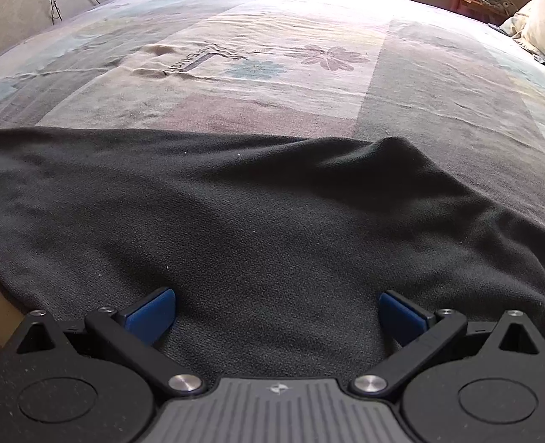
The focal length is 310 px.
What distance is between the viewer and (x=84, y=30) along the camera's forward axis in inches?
23.59

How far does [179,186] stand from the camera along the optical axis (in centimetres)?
18.3

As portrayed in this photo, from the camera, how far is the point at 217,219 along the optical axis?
0.169m

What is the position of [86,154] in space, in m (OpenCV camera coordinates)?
(-0.146, -0.052, 0.211)

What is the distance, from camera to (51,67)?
423 millimetres

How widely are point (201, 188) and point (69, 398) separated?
14.8cm

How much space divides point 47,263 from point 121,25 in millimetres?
681

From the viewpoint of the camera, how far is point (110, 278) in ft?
0.487

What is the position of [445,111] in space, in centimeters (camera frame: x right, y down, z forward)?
(18.4, -11.7, 28.5)

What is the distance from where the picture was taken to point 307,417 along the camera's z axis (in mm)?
46

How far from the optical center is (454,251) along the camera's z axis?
0.527 feet

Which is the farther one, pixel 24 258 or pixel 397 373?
pixel 24 258

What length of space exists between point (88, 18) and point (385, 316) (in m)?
1.143

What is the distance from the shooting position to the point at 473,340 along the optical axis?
7.2 cm

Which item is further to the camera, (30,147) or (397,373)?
(30,147)

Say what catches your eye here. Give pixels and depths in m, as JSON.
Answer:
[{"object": "patchwork bedspread", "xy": [289, 55], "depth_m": 0.378}, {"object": "dark charcoal knit garment", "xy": [272, 224], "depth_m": 0.169}]

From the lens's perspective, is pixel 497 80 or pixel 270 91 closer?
pixel 270 91

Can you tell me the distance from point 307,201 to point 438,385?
137 millimetres
